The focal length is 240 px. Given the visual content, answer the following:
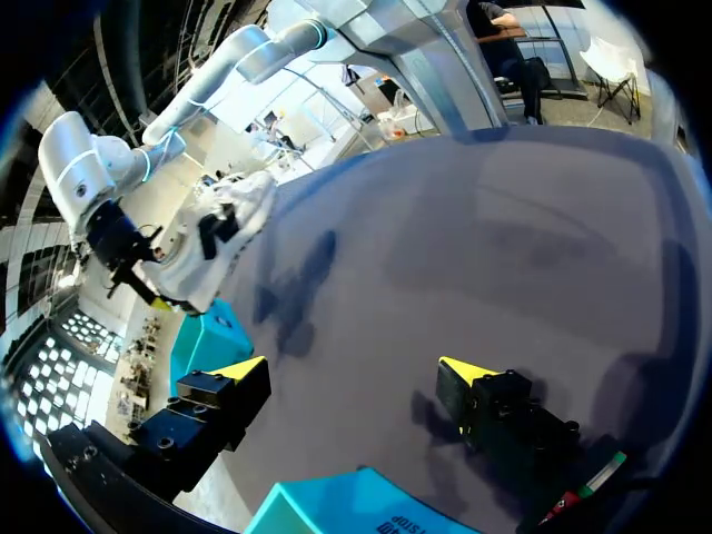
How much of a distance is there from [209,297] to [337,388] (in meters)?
0.235

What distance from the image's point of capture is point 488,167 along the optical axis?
33.8 centimetres

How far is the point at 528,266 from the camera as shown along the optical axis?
0.230 metres

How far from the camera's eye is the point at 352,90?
2469 millimetres

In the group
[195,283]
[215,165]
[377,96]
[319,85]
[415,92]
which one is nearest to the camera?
[195,283]

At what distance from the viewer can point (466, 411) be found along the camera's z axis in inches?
2.84

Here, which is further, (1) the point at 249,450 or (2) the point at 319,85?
(2) the point at 319,85

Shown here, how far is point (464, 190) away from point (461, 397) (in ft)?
1.189

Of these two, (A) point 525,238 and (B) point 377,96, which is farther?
(B) point 377,96

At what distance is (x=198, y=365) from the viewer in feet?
1.419

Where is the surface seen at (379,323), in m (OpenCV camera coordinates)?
(0.038, 0.074, 0.338)

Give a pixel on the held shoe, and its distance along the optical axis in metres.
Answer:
(217,238), 0.309 metres

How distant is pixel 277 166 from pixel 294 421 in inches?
192.60

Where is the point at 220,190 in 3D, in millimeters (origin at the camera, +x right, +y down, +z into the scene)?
(-219, -135, 327)

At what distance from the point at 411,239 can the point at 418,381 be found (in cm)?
22.3

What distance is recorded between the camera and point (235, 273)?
0.912 m

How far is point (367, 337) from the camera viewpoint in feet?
1.111

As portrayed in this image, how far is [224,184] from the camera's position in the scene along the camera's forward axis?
1.111ft
